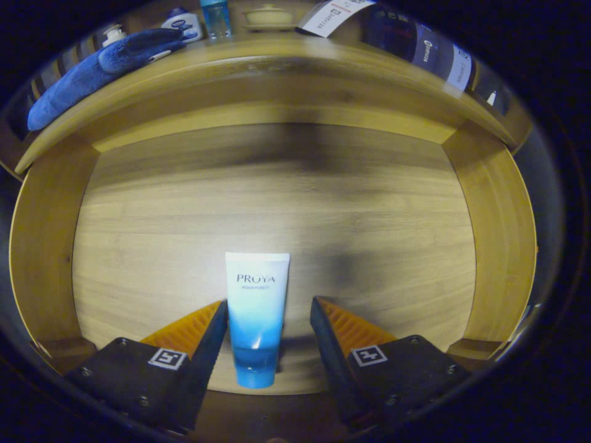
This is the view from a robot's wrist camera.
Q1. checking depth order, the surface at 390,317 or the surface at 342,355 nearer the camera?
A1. The surface at 342,355.

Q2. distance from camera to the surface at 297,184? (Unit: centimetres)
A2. 18.3 cm.

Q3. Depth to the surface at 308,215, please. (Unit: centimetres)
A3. 17.5 cm.

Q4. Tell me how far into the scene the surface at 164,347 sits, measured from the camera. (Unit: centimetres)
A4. 6.2 cm.

